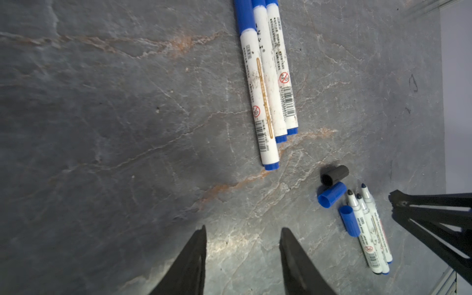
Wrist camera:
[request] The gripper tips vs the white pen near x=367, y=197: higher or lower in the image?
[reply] lower
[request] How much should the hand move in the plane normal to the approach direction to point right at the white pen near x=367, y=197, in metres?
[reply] 0.167 to the right / 0.064 down
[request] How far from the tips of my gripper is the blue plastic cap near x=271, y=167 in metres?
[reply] 0.059
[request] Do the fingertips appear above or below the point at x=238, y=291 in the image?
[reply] above
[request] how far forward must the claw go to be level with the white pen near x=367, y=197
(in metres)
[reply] 0.099
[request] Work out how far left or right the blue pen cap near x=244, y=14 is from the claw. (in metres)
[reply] 0.006 to the right
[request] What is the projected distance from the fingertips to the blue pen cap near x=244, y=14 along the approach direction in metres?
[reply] 0.093
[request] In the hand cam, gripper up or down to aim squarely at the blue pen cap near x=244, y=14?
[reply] up
